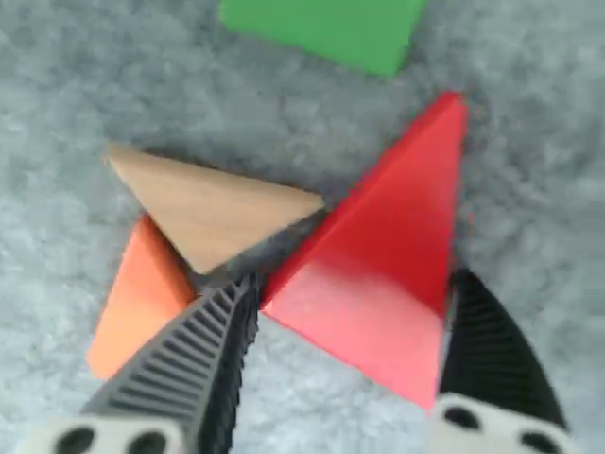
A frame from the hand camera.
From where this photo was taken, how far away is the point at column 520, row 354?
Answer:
About 8.8 cm from the camera.
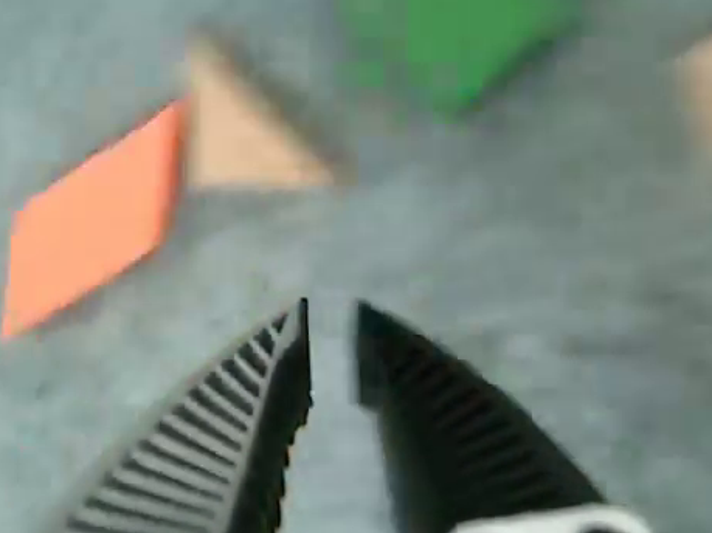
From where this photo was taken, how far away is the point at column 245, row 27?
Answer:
About 16.8 cm from the camera.
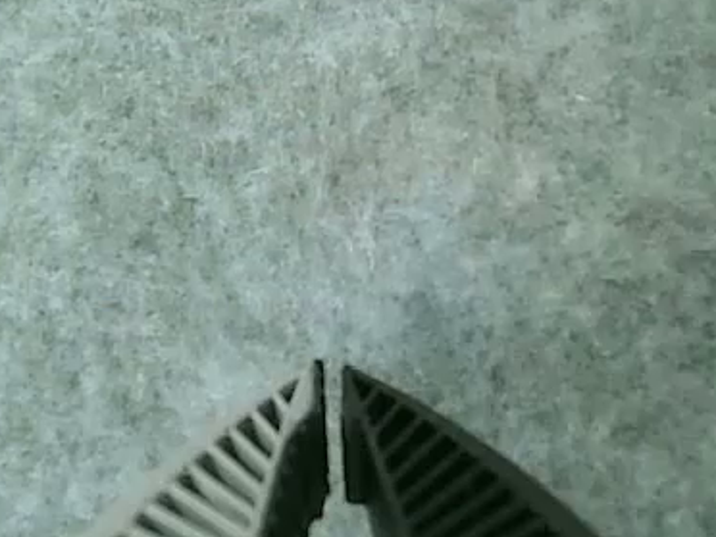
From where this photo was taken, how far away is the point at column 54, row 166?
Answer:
About 17.0 cm from the camera.
